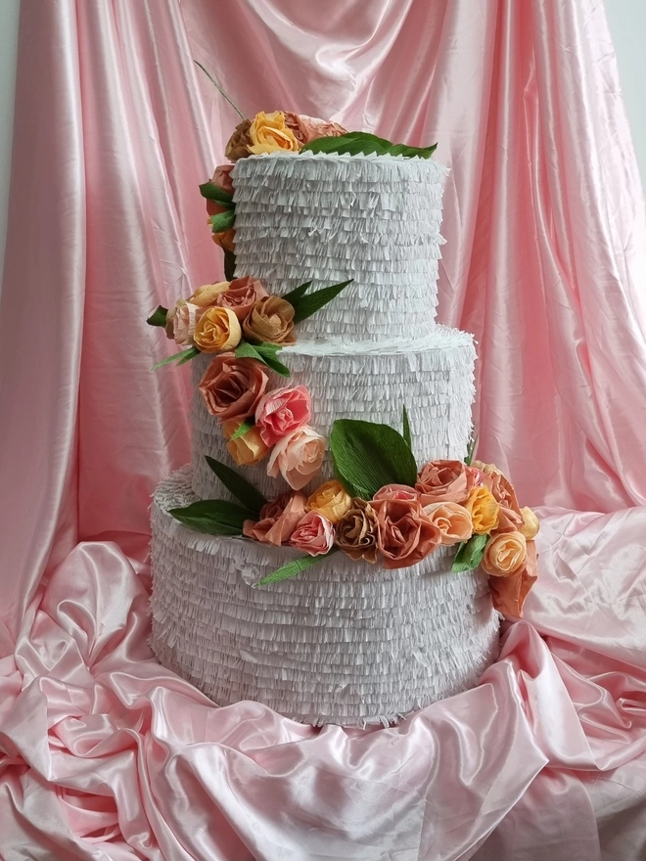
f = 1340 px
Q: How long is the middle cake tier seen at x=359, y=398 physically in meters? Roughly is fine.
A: 0.3 m.
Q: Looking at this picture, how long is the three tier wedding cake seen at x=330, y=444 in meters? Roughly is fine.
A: 0.7 m.
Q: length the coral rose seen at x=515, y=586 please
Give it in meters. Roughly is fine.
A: 0.1 m.
